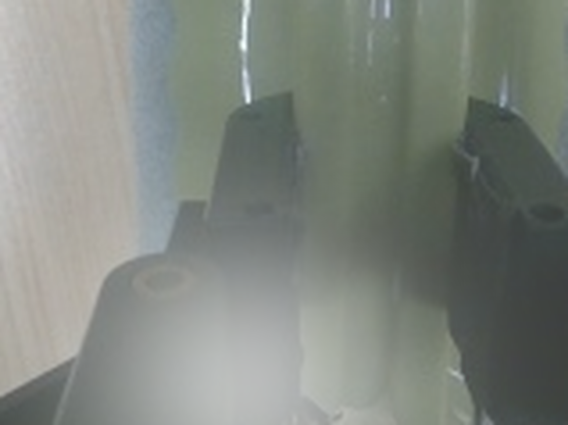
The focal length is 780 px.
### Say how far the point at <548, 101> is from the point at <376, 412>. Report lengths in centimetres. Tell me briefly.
Best guess: 5.1 centimeters.

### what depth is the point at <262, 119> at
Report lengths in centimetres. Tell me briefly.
Roughly 9.5 centimeters from the viewpoint.

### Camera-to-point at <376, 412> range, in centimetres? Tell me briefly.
About 10.0 centimeters.

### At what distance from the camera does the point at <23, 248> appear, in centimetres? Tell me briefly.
Maybe 19.0 centimeters.

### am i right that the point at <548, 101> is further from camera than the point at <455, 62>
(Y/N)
Y

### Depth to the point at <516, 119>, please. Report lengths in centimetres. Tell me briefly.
Roughly 9.5 centimeters.

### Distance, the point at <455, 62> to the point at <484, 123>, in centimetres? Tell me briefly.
Estimated: 0.9 centimeters.

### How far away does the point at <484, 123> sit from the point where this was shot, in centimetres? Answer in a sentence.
The depth is 9.5 centimeters.

